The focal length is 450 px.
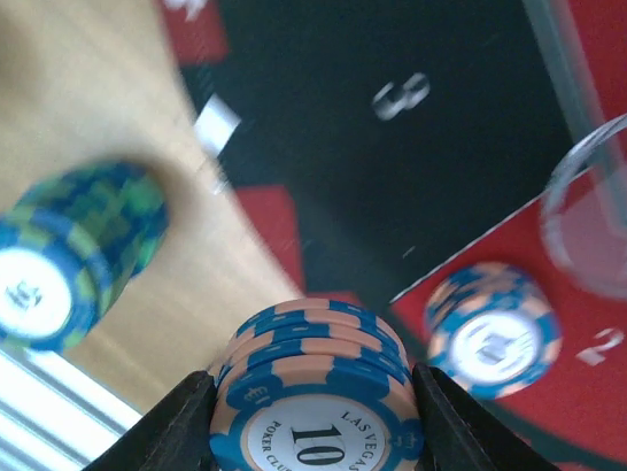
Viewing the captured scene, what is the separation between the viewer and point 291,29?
13.3cm

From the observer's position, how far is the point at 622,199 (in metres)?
0.14

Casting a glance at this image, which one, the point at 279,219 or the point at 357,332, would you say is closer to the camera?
the point at 357,332

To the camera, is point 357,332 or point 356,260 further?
point 356,260

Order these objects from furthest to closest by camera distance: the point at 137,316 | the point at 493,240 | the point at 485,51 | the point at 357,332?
the point at 137,316 > the point at 493,240 > the point at 485,51 > the point at 357,332

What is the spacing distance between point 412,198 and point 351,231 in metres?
0.02

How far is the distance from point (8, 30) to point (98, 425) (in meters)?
0.16

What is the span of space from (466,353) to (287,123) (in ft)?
0.31

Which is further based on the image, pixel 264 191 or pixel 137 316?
pixel 137 316

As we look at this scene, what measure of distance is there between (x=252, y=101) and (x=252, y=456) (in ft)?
0.34

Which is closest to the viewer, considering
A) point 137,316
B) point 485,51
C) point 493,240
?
point 485,51

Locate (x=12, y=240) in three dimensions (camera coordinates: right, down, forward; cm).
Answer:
(-8.0, 0.1, 11.8)

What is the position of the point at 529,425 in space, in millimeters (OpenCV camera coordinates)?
(87, 76, 178)

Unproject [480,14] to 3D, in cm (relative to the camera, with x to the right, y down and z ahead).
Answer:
(4.8, -6.3, 12.7)

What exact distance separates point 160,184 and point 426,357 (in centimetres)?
11.7

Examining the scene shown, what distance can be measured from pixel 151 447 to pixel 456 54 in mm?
126

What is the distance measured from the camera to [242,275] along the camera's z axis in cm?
16.7

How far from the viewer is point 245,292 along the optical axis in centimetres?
16.9

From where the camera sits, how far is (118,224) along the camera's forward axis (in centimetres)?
13.4

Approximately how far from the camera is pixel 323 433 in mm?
79

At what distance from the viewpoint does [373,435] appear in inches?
3.09

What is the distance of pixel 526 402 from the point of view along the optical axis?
0.571 feet

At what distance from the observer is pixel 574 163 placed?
0.14 metres
